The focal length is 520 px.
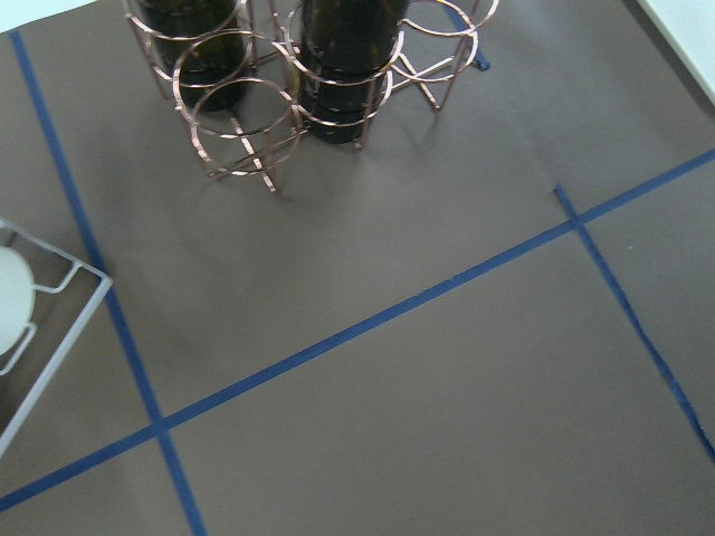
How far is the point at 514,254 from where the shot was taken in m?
0.471

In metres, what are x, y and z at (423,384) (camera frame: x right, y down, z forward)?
(0.055, 0.096, 0.437)

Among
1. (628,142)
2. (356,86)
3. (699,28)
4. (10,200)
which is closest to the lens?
(356,86)

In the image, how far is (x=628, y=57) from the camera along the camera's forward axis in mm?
533

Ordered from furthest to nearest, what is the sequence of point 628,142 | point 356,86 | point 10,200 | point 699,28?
point 699,28
point 628,142
point 10,200
point 356,86

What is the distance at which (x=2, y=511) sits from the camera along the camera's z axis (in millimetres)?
387

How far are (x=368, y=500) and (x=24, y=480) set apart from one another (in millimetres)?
264

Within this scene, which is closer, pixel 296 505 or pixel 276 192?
pixel 296 505

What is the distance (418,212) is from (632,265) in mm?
204

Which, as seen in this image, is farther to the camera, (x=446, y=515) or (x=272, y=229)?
(x=272, y=229)

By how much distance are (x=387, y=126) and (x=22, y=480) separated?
1.383ft

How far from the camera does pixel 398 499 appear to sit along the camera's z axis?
414 millimetres

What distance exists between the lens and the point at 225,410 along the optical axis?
41.9 cm

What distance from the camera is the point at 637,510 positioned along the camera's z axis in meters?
0.426

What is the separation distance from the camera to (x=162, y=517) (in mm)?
396

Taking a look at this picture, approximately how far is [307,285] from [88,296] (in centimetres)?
18.0

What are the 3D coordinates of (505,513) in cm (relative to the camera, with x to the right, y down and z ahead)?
(11.9, 19.5, 41.8)

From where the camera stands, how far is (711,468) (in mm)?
439

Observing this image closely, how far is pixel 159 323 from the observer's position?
431 millimetres

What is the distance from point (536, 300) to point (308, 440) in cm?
23.1

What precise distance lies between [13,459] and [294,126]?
1.165ft

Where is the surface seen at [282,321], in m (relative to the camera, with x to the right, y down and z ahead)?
(-0.064, 0.042, 0.440)

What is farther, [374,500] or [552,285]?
[552,285]
